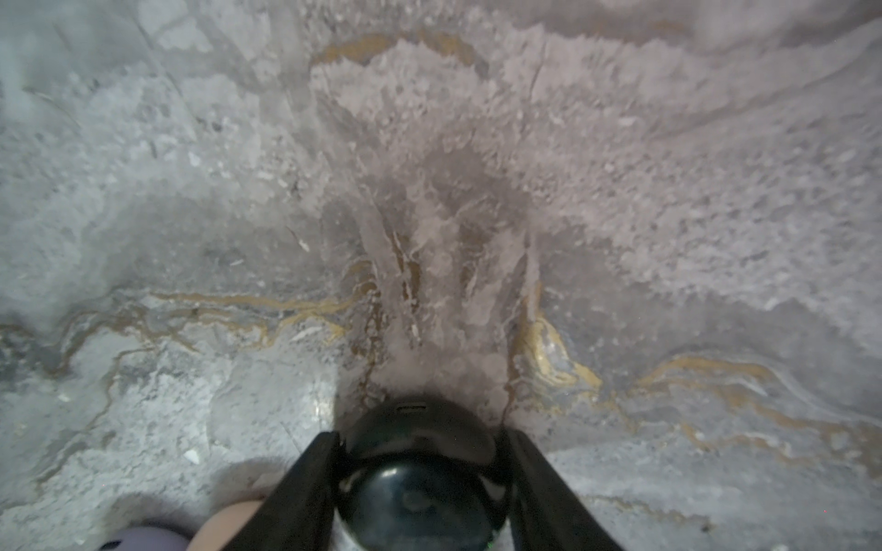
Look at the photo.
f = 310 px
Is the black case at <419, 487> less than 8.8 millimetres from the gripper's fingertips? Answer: No
